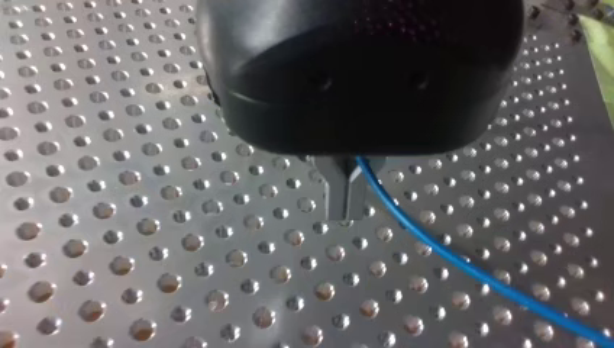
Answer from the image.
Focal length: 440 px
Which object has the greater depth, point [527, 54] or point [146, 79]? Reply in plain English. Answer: In terms of distance to the camera, between point [527, 54] and point [146, 79] the larger belongs to point [527, 54].
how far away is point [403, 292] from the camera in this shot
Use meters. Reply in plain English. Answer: The distance from the camera to point [403, 292] is 0.196 m.
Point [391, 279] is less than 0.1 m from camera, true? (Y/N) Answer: N
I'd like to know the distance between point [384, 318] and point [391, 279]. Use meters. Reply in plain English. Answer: The vector from point [384, 318] to point [391, 279] has a length of 0.019 m.
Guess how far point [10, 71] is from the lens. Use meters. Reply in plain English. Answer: Relative to the camera, point [10, 71] sits at a depth of 0.227 m.
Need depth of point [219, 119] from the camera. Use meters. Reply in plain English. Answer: The camera is separated from point [219, 119] by 0.237 m.
